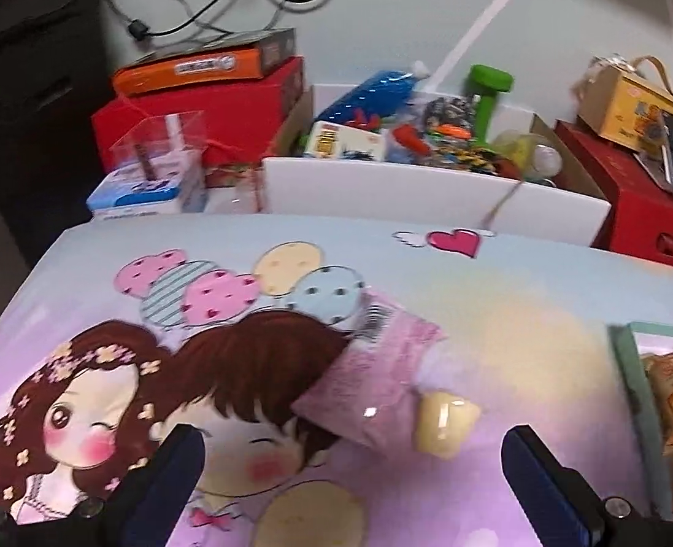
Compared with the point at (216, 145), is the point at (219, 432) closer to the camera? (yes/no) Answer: yes
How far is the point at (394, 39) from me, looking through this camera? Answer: 55.3 centimetres
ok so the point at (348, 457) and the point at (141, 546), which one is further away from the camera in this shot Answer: the point at (348, 457)
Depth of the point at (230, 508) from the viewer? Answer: 17.7 centimetres
